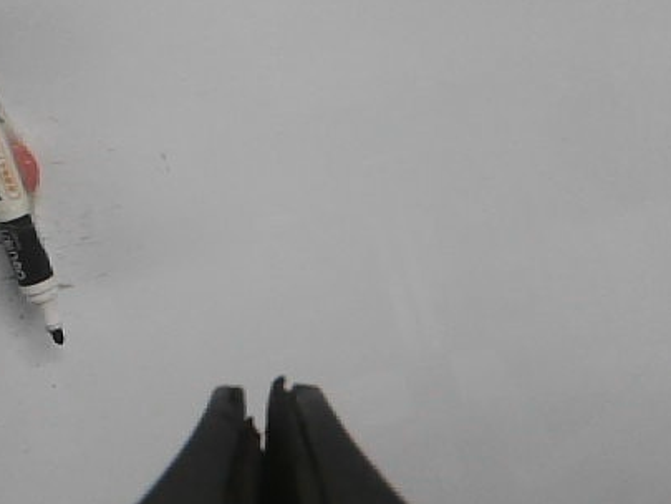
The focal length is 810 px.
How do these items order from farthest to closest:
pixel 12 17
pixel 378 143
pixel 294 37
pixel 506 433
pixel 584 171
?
pixel 506 433 > pixel 584 171 > pixel 378 143 > pixel 294 37 > pixel 12 17

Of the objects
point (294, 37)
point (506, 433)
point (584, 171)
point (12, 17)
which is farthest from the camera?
point (506, 433)

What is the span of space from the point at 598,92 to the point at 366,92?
4.46 inches

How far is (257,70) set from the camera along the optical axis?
1.123ft

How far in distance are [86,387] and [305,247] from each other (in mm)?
119

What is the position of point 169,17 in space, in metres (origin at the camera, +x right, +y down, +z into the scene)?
(-0.067, -0.095, 0.325)

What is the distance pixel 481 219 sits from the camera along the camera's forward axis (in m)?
0.395

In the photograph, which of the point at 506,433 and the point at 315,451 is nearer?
the point at 315,451

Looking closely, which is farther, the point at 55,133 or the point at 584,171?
the point at 584,171

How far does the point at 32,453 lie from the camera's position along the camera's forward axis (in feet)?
1.202

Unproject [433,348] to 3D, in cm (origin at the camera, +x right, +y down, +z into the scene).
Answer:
(4.8, 4.8, 41.0)

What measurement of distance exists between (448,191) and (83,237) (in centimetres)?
16.8

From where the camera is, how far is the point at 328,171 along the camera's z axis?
0.366 meters

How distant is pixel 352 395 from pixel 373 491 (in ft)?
1.046

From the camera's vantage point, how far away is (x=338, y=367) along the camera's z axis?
1.307ft

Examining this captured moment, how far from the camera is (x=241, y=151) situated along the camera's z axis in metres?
0.351

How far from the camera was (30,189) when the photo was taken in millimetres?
315

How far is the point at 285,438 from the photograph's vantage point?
4.23 inches

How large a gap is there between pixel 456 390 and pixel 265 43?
0.199 meters

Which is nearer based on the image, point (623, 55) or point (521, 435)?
point (623, 55)

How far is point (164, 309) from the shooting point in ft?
1.193

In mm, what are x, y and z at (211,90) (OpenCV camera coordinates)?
(-52, -68, 339)

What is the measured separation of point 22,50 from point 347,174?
0.147 meters
